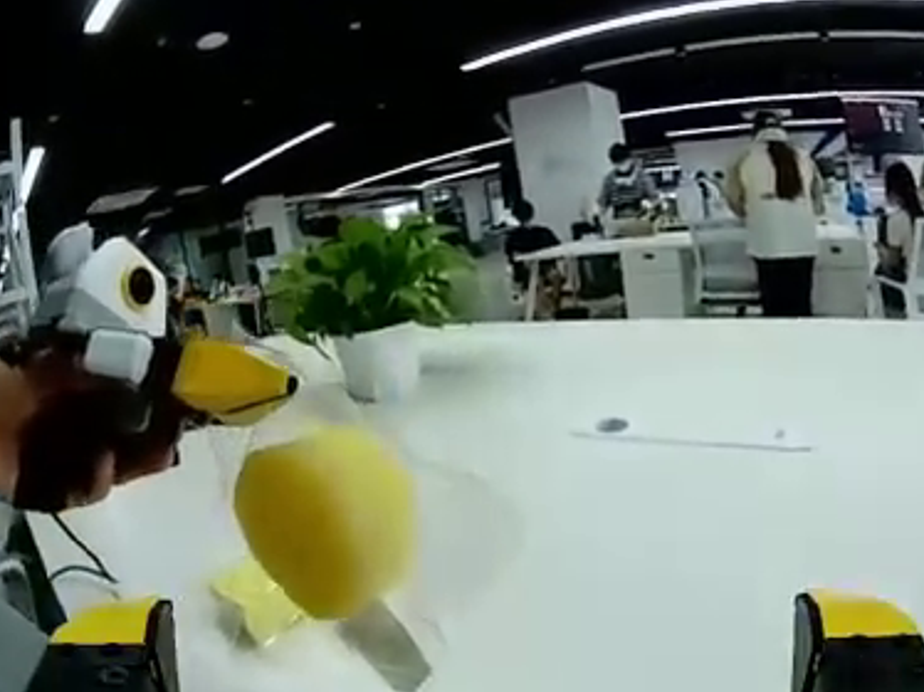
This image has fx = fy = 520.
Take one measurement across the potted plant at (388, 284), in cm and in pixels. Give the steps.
Real size ≈ 27.7 cm
Endpoints: (333, 340), (443, 230)
Size in the image = sqrt((443 - 333)^2 + (340 - 230)^2) = 156 px
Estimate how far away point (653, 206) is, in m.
3.94
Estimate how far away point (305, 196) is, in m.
5.45
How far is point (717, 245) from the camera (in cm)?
289.9
